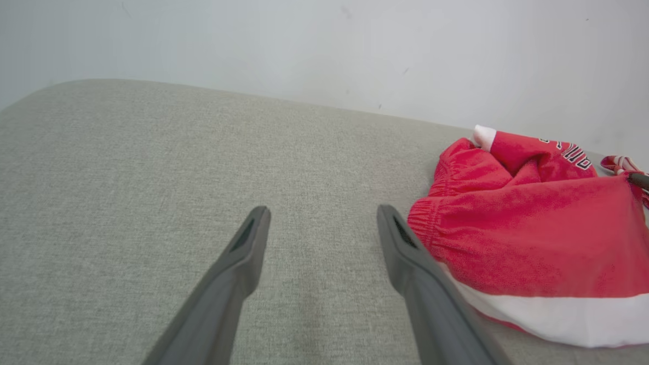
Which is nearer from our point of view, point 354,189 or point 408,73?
point 354,189

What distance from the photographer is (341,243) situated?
7.32 inches

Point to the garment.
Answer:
(531, 241)

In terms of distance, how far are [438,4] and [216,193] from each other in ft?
1.859

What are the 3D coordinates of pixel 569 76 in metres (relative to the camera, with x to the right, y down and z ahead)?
(0.604, -0.262, 0.645)

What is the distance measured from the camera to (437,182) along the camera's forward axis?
0.236 meters

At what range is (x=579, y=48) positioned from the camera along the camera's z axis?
1.961 feet

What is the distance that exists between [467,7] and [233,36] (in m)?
0.470

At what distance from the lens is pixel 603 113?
72.7 cm

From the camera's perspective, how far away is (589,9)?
0.538 m

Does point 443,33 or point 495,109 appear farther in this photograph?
point 495,109

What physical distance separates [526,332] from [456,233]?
74 millimetres

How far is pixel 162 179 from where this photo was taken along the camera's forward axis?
0.199 m

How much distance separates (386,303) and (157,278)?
13.3 cm

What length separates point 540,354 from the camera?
164 mm

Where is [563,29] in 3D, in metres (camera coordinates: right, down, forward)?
(0.525, -0.336, 0.566)

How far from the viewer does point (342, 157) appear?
26.0cm

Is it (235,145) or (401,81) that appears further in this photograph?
(401,81)
